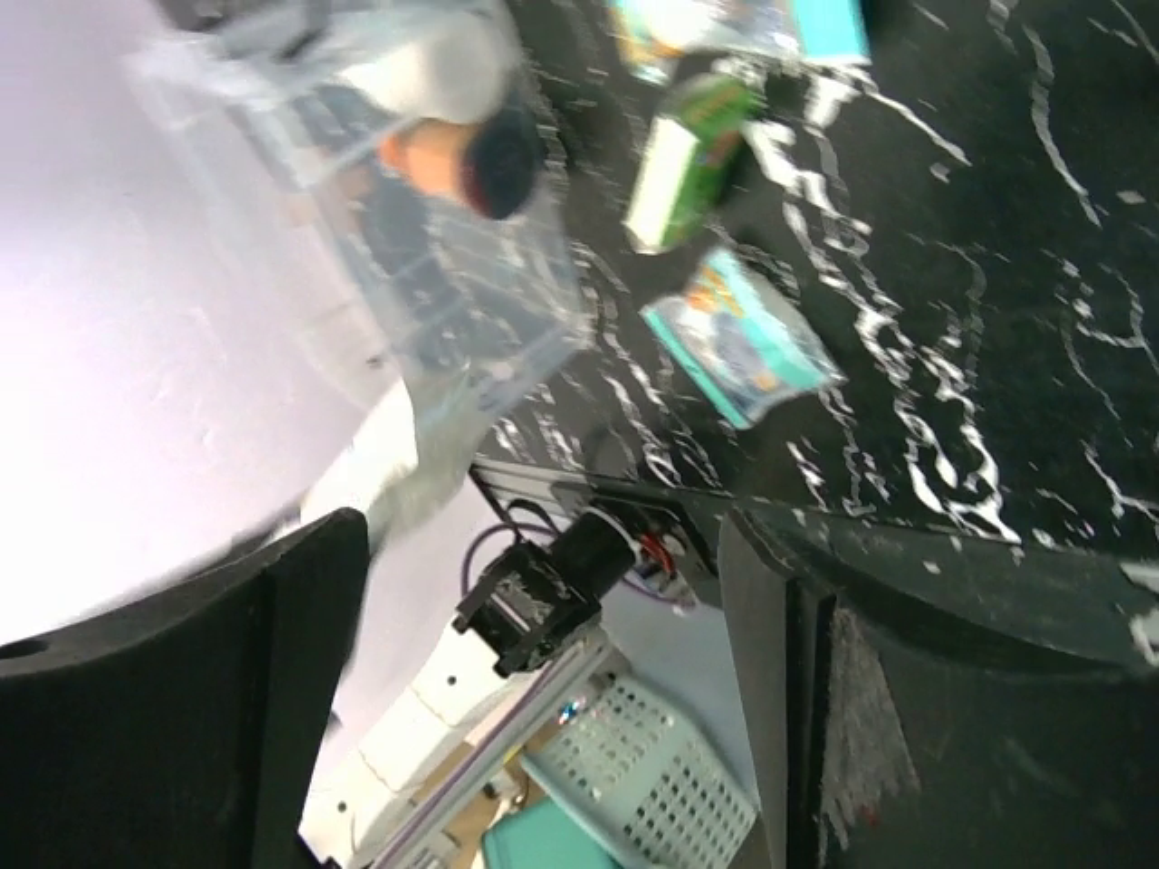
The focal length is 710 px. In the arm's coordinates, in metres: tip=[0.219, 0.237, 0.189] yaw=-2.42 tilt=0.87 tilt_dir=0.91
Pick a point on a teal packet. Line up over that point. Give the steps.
Teal packet: at (734, 334)
Going straight down, the gripper lands at: (973, 186)
Gap right in the image ≈ -0.051 m
Gap up in the image ≈ -0.104 m
Image right, in the arm's axes = (cos(yaw), sin(yaw)) = (cos(-2.42), sin(-2.42)) = (-0.751, -0.661)
Image up, in the arm's axes = (-sin(yaw), cos(yaw)) = (0.661, -0.751)
Move = gap right × image right + gap up × image up = -0.051 × (-0.751, -0.661) + (-0.104) × (0.661, -0.751) = (-0.030, 0.112) m
New position = tip + move = (0.219, 0.237) + (-0.030, 0.112) = (0.189, 0.349) m
Distance to move = √((-0.030)² + 0.112²) = 0.116 m
Already lined up (within 0.02 m)? 0.116 ≥ 0.02, so no
